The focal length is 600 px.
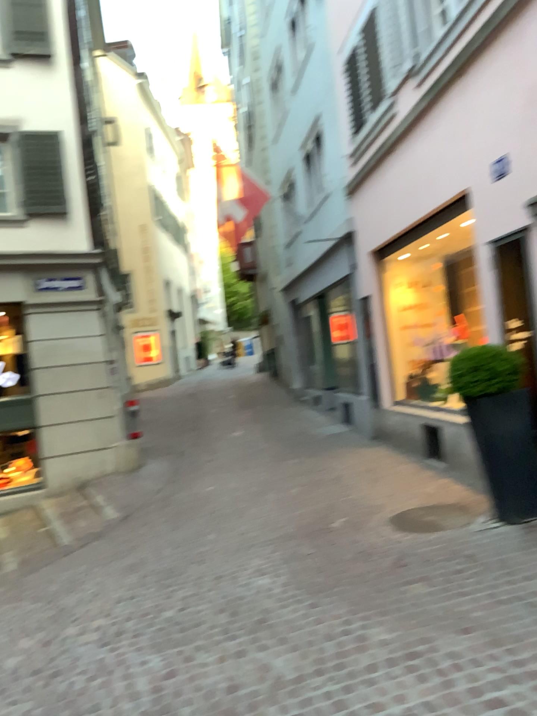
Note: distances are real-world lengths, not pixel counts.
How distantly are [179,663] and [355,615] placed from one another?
1.01 metres

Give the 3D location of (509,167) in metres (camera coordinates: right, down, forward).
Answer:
(1.71, -1.29, 4.24)

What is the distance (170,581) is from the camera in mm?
4547

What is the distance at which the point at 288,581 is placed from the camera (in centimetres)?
408

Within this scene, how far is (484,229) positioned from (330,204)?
1.26 metres

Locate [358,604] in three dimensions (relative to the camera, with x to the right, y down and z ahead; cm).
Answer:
(54, 150, 354)

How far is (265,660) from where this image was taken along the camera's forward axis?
3.11 meters

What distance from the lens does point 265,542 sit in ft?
16.3

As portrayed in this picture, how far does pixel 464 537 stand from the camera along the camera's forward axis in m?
4.39

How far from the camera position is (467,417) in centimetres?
466

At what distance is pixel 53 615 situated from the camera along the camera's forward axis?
4418mm

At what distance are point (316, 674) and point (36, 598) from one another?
9.57ft

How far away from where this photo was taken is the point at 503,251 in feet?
14.9

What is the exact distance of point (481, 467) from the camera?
15.2 ft

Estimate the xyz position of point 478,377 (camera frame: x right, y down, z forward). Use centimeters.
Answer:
(159, 21, 452)
